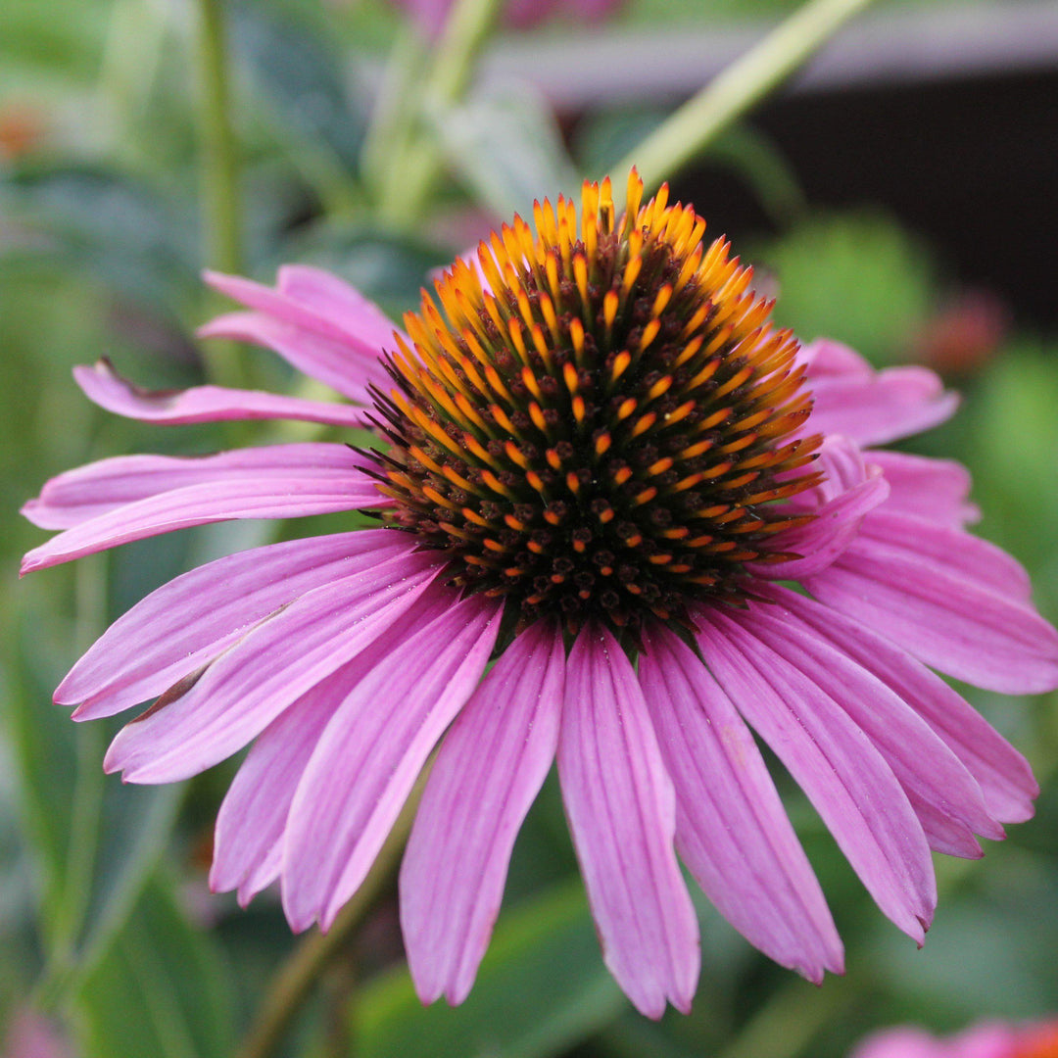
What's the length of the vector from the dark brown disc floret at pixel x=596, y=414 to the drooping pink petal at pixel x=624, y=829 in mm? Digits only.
38
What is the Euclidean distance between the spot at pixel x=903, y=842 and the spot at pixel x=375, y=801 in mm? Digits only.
40
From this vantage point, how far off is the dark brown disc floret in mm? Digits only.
140
